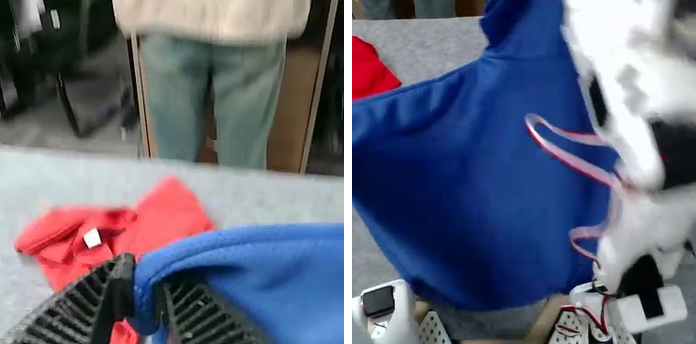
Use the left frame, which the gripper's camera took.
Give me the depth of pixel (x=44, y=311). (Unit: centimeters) The camera is 9.6 centimeters from pixel (x=44, y=311).
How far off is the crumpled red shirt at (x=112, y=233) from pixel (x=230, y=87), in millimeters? That's roughly 544 millimeters.
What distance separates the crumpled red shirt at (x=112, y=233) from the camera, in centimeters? It's about 47.9 centimeters away.
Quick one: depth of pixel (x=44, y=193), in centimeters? About 55.4 centimeters from the camera.
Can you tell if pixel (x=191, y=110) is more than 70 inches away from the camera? no
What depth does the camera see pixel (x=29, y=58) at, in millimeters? I'd estimate 1784 millimeters.
